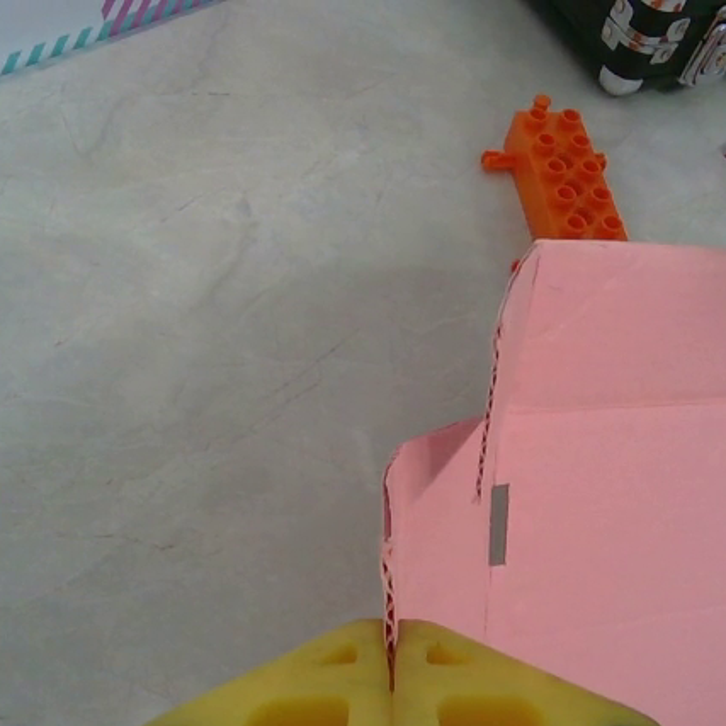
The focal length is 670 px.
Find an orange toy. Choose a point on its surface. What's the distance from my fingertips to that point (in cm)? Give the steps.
Where the fingertips would meet: pixel (392, 662), depth: about 9.3 cm
Orange toy: pixel (550, 153), depth: about 29.1 cm
Ahead = object depth - fingertip depth = 29.1 - 9.3 = 19.8 cm
Right of the fingertips: about 7.1 cm
Down from the fingertips: about -14.8 cm
Straight-line distance = sqrt(ahead^2 + right^2 + down^2) = sqrt(19.8^2 + 7.1^2 + (-14.8)^2) = 25.7 cm
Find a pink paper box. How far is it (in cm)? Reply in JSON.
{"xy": [686, 517], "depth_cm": 17.0}
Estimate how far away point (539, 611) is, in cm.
16.3
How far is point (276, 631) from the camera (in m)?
0.201
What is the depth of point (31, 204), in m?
0.263
